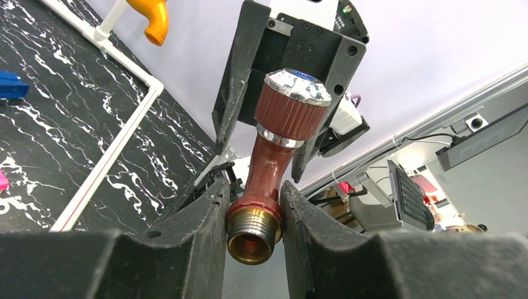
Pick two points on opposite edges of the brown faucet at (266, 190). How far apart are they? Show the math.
Physical span ≈ 9.9 cm
Edges: (245, 263), (302, 73)
Span in the image = √((302 − 245)² + (263 − 73)²) = 198 px
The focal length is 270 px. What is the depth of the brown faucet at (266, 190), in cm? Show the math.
Depth = focal length × physical span ÷ span in the image = 270 × 9.9 ÷ 198 = 13.5 cm
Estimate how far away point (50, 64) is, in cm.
57.7
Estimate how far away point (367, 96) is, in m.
0.76
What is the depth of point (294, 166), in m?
0.20
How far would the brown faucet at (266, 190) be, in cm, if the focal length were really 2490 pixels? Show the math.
Depth = focal length × physical span ÷ span in the image = 2490 × 9.9 ÷ 198 = 124.5 cm
